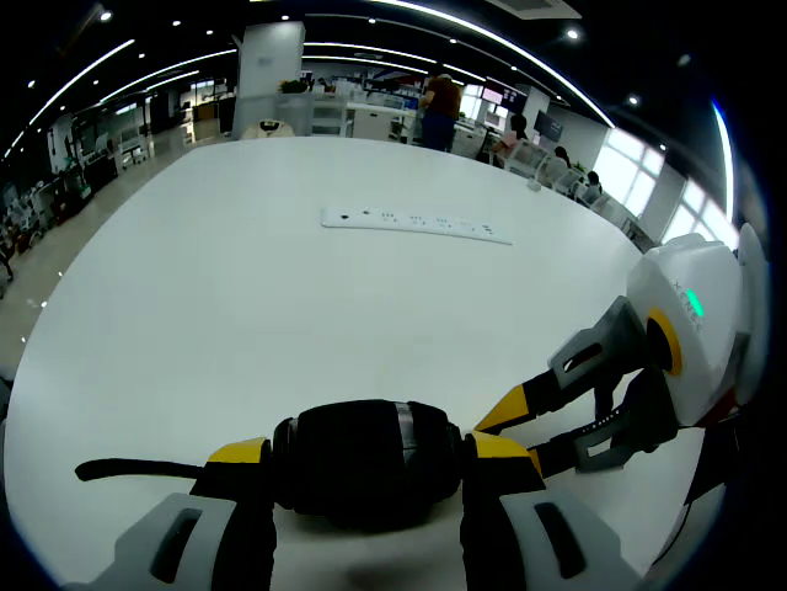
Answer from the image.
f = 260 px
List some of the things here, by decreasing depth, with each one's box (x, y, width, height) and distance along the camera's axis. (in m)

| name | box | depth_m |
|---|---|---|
| white chair | [552, 169, 31, 27] | 2.529 |
| computer monitor | [484, 112, 21, 19] | 2.493 |
| computer monitor | [534, 111, 29, 31] | 2.441 |
| white chair | [504, 140, 44, 39] | 2.151 |
| white chair | [241, 119, 53, 20] | 0.998 |
| white power strip | [322, 207, 191, 38] | 0.323 |

